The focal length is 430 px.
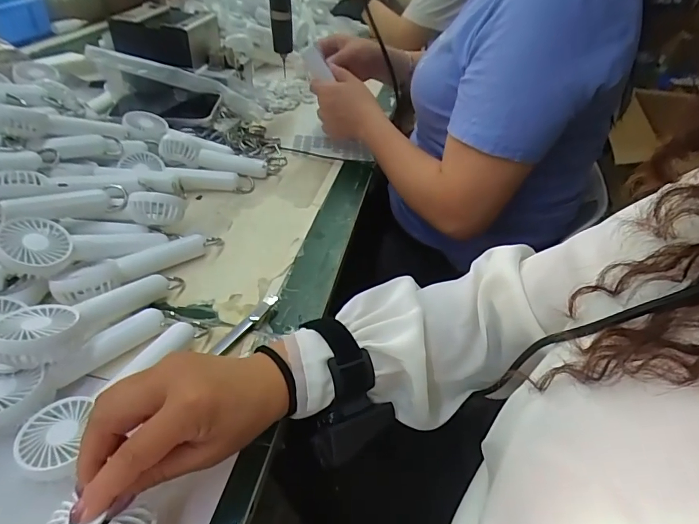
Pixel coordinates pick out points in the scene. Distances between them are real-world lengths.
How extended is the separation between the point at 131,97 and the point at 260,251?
425 mm

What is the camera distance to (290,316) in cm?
42.7

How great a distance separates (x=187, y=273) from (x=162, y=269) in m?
0.026

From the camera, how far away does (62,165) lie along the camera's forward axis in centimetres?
50.8

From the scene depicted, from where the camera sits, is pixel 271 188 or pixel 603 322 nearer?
pixel 603 322

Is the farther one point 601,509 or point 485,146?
point 485,146

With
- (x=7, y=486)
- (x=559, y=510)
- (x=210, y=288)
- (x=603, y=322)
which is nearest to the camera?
(x=559, y=510)

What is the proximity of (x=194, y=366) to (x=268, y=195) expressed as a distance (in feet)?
1.132

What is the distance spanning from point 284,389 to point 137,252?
0.258m

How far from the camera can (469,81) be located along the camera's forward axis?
0.495 meters

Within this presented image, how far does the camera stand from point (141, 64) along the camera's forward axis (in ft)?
2.181

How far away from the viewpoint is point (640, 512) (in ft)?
0.571

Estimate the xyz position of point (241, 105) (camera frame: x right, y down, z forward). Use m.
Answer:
(-0.172, -0.249, 0.692)

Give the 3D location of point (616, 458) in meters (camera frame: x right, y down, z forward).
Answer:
(0.124, 0.091, 0.193)

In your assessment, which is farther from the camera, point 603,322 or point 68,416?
point 68,416

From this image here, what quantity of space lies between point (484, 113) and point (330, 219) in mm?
222

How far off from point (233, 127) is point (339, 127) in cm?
17.0

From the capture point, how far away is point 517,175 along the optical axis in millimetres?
490

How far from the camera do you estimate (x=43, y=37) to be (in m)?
1.158

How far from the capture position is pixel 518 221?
59.1 cm

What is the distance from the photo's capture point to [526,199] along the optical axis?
563 millimetres

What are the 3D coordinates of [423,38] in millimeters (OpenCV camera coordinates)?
(192, -577, 1117)

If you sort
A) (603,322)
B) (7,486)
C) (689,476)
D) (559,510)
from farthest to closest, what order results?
(7,486) → (603,322) → (559,510) → (689,476)
